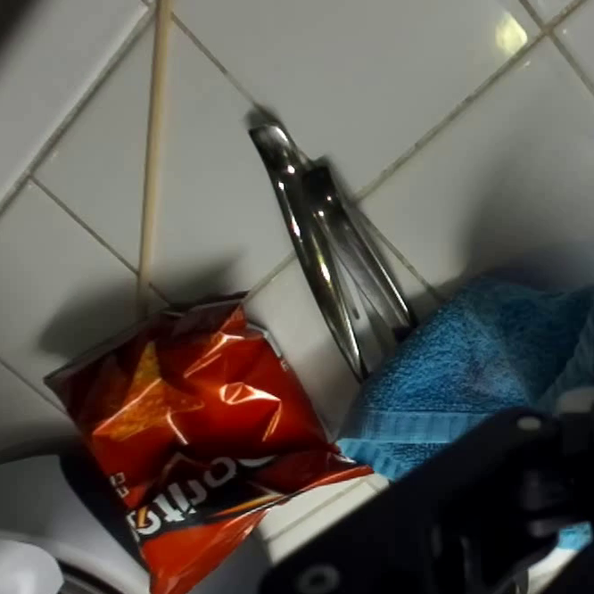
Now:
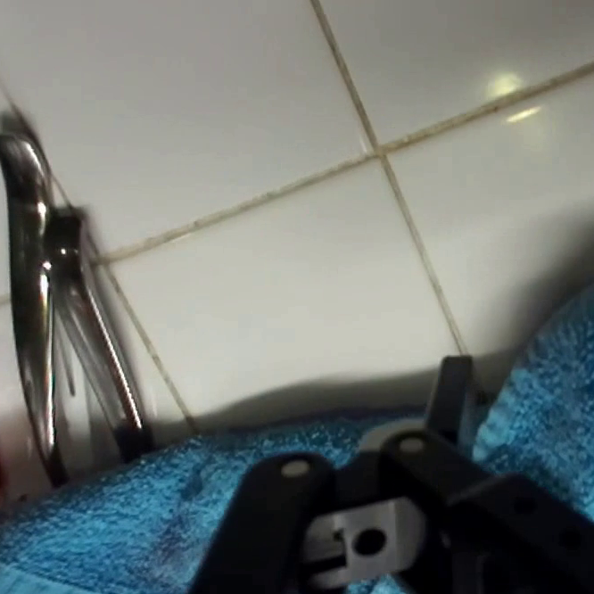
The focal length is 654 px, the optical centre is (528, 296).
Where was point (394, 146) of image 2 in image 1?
[558, 20]
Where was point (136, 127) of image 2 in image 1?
[353, 82]
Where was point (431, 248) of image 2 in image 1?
out of view
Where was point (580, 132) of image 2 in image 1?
out of view
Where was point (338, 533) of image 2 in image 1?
on the gripper
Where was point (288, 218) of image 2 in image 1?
[488, 110]
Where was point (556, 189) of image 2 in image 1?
out of view
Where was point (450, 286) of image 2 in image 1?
out of view
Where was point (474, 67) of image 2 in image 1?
out of view
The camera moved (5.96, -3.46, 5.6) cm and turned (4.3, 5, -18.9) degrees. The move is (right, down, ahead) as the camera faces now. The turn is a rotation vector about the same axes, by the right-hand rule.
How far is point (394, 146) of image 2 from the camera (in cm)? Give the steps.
Match in image 1: (558, 20)
Lens distortion: small
Corrected for the turn = (558, 20) rotated by (-4.3, -5, 18.9) degrees = (579, 91)
Disparity in x = 579 − 394 = 185 px
Pixels from centre = 579 − 528 = 51 px
Depth = (focal length × move right − pixels from centre × move ahead) / disparity = (654 × 5.96 − 51 × 5.6) / 185 = (3897.84 − 285.6) / 185 = 3612.24 / 185 = 19.5 cm
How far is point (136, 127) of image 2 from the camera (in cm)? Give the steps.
Match in image 1: (353, 82)
Lens distortion: small
Corrected for the turn = (353, 82) rotated by (-4.3, -5, 18.9) degrees = (368, 76)
Disparity in x = 368 − 136 = 232 px
Pixels from centre = 368 − 528 = -160 px
Depth = (focal length × move right − pixels from centre × move ahead) / disparity = (654 × 5.96 − (-160) × 5.6) / 232 = (3897.84 − (-896)) / 232 = 4793.84 / 232 = 20.7 cm
